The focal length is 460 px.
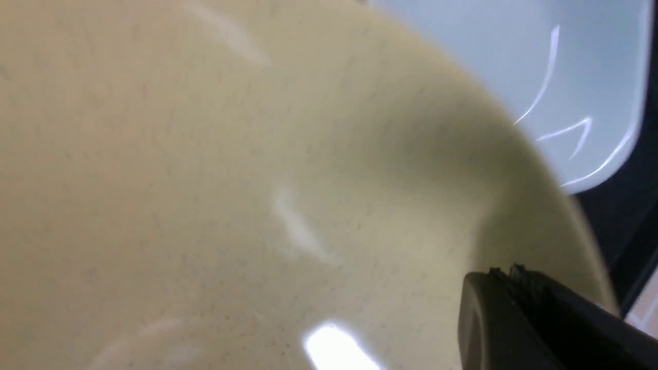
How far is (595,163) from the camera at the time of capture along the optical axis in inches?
8.76

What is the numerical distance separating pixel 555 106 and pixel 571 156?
0.025 m

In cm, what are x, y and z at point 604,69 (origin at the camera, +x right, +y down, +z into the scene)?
(12.9, -5.7, 22.0)

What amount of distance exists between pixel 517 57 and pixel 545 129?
35 millimetres

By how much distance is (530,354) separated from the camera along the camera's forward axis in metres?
0.083

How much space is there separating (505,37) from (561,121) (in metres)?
0.047

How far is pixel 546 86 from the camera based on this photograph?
0.211 m

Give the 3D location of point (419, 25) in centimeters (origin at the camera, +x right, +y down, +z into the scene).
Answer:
(3.7, -6.9, 19.5)

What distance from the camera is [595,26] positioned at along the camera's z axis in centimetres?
21.6

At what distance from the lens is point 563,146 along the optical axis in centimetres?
21.6

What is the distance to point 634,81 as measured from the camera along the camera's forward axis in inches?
8.92

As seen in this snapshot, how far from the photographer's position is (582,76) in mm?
217

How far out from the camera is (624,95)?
8.87 inches

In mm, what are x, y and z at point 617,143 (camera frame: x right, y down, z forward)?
(138, -23, 226)

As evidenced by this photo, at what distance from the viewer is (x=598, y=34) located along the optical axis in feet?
0.713
